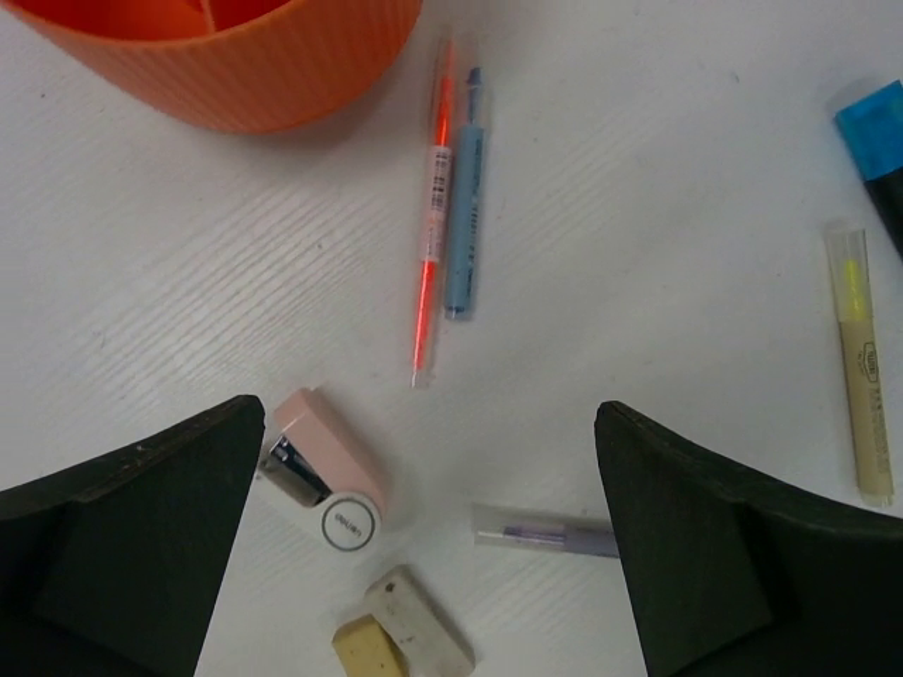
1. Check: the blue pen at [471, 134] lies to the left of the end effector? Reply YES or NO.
NO.
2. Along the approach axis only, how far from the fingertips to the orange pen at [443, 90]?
5.9 in.
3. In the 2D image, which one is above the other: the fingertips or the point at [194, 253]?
The point at [194, 253].
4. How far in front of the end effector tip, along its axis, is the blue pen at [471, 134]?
5.2 in.
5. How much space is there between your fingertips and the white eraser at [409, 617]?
5.0 in.
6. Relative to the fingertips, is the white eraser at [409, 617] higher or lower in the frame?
Lower.
